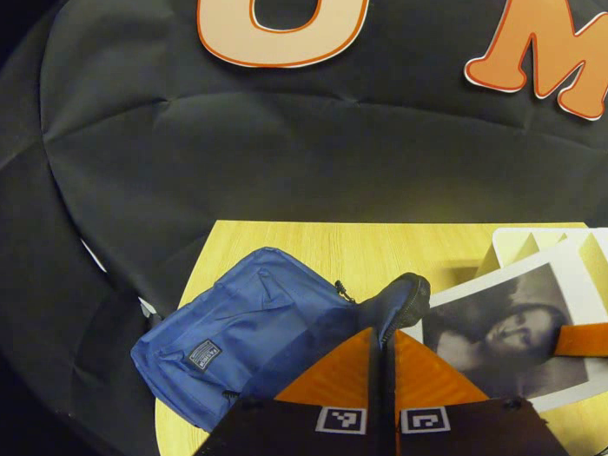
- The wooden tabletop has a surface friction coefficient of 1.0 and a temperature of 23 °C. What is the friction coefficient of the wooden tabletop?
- 1.0
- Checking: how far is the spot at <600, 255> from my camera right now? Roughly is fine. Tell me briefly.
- Roughly 10 inches from the viewpoint.
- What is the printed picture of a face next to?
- The picture is next to a white holder with dividers.
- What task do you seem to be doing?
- Grasping or moving the blue bag
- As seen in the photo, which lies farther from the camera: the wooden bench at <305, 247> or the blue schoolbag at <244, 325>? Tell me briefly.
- It would be the wooden bench.
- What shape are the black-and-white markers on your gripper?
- Square
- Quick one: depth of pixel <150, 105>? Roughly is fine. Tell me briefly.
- I'd say 17 inches.
